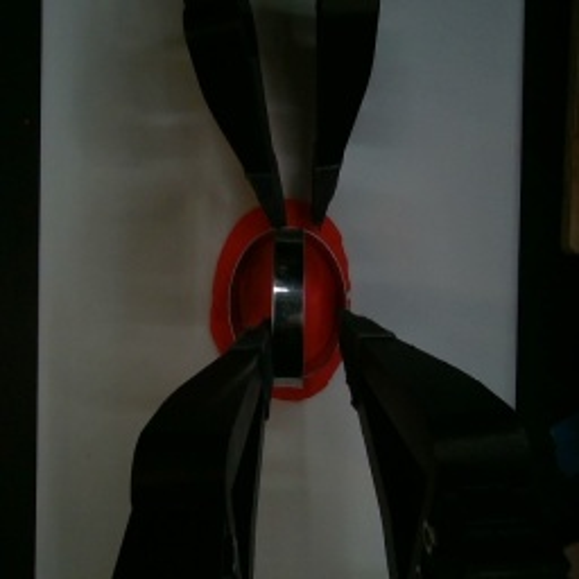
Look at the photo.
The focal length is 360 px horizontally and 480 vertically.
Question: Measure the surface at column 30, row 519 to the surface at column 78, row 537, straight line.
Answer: 2.8 centimeters

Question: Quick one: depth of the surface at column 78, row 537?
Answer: 20.3 centimeters

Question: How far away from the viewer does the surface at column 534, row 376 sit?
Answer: 20.9 centimeters

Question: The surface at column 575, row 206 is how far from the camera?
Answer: 19.9 centimeters

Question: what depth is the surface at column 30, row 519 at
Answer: 20.2 centimeters

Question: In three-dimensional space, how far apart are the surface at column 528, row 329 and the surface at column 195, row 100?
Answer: 21.8 centimeters

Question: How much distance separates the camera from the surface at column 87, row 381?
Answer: 20.2 centimeters

